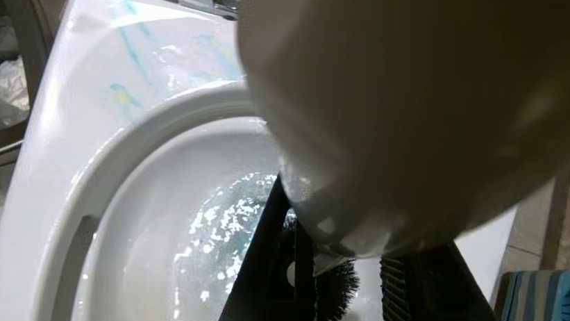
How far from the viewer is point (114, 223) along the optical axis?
1.396 ft

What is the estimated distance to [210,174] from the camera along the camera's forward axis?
1.589 feet

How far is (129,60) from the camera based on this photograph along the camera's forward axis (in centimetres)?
37.8

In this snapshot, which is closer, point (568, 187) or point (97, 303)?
point (97, 303)

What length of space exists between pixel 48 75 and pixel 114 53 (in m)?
0.06

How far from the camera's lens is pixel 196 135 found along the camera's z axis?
0.43 meters

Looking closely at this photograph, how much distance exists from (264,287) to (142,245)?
1.331ft

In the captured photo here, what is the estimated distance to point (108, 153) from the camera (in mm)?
366

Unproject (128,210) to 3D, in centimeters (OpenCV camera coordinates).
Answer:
(-15.2, 4.9, 43.7)

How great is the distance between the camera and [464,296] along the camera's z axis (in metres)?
0.08

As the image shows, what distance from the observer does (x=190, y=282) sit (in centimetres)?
48.8

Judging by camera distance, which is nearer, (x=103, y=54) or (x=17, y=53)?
(x=103, y=54)

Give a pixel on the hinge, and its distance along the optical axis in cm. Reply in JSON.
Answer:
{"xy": [224, 2], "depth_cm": 37.4}

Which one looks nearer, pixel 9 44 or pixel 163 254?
pixel 163 254

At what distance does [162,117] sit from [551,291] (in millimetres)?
564

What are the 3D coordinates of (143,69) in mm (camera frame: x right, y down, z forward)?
(-116, -74, 376)

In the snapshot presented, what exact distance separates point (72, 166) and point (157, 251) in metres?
0.15

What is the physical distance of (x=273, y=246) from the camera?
9.3 cm
